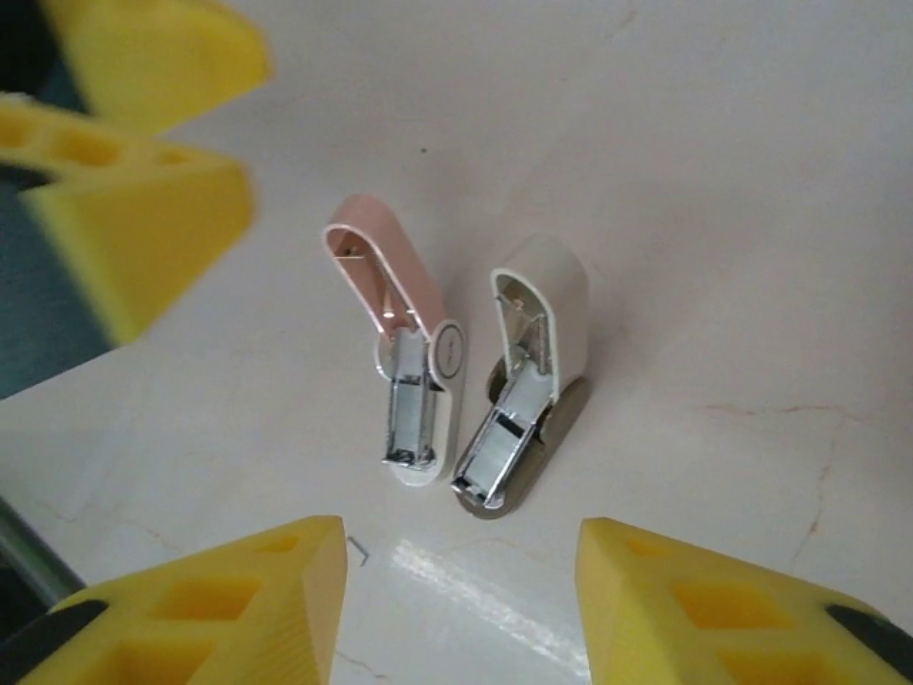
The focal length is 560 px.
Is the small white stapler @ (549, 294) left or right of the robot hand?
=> Right
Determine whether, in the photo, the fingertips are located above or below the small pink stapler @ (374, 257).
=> Below
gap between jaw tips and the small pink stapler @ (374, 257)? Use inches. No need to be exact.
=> 5 in
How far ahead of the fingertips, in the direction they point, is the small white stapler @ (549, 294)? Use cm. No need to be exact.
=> 6 cm
